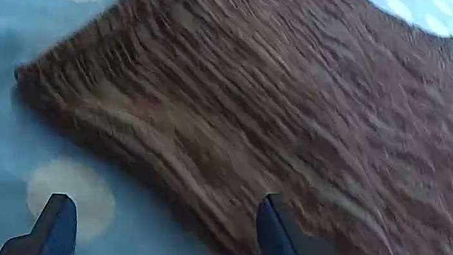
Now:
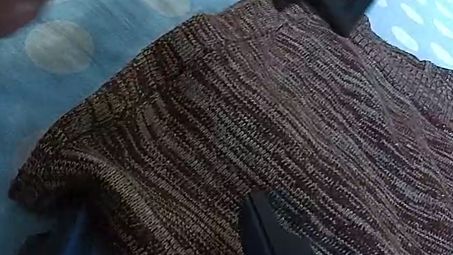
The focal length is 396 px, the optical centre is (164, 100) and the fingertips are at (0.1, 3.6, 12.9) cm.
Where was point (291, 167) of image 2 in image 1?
[264, 82]
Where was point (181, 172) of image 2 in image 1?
[169, 79]
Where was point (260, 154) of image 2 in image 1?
[237, 70]
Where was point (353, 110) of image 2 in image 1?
[332, 51]
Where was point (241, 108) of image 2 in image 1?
[223, 34]
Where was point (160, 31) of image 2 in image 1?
out of view
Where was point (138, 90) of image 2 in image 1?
[134, 14]
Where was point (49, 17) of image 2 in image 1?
out of view
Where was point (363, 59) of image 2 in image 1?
[347, 13]
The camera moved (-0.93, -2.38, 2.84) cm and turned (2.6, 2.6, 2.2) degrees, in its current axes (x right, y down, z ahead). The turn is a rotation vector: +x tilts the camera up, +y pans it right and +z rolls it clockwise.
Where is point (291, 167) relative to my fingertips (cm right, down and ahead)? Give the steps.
Same point in image 1: (264, 82)
Lens distortion: small
Without the rotation = (264, 82) rotated by (-2.6, -2.6, -2.2) degrees = (245, 97)
Shift in y = 97 − 167 = -70 px
Pixels from centre = 97 − 100 = -3 px
Depth = (focal length × move down − pixels from centre × move ahead) / shift = (396 × (-2.38) − (-3) × 2.84) / (-70) = (-942.48 − (-8.52)) / (-70) = -933.96 / (-70) = 13.3 cm
Right of the camera ≈ 4.5 cm
Down from the camera ≈ 2.4 cm
Offset = (right, down, depth) − fingertips = (4.5, 2.4, 13.3) − (0.1, 3.6, 12.9) = (4.4, -1.2, 0.4) cm
If I closed now, would that point be between the fingertips? maybe
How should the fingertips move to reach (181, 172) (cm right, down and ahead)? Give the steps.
Same point in image 1: (169, 79)
Lens distortion: small
Without the rotation = (169, 79) rotated by (-2.6, -2.6, -2.2) degrees = (151, 97)
Shift in y = 97 − 172 = -75 px
Pixels from centre = 97 − 100 = -3 px
Depth = (focal length × move down − pixels from centre × move ahead) / shift = (396 × (-2.38) − (-3) × 2.84) / (-75) = (-942.48 − (-8.52)) / (-75) = -933.96 / (-75) = 12.5 cm
Right of the camera = (x − centre x) × depth / focal length = (181 − 164) × 12.5 / 396 = 0.5 cm
Down from the camera = (y − centre y) × depth / focal length = (172 − 100) × 12.5 / 396 = 2.3 cm
Offset = (right, down, depth) − fingertips = (0.5, 2.3, 12.5) − (0.1, 3.6, 12.9) = (0.4, -1.3, -0.4) cm
If I closed now, would that point be between the fingertips? maybe
